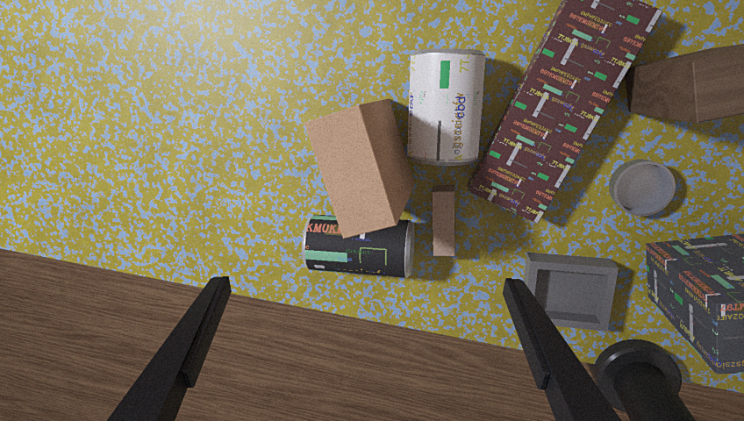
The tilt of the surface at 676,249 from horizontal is 90 degrees.
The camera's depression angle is 71 degrees.
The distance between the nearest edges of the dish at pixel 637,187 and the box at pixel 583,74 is 5 cm.
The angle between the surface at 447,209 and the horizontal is 0 degrees.
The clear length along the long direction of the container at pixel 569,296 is 7 cm.
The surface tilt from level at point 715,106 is 0 degrees.
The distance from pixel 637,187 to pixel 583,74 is 14 cm.
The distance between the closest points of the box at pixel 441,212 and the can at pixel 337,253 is 2 cm.
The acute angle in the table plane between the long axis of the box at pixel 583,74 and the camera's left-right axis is 67 degrees.
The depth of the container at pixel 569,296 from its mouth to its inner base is 2 cm.
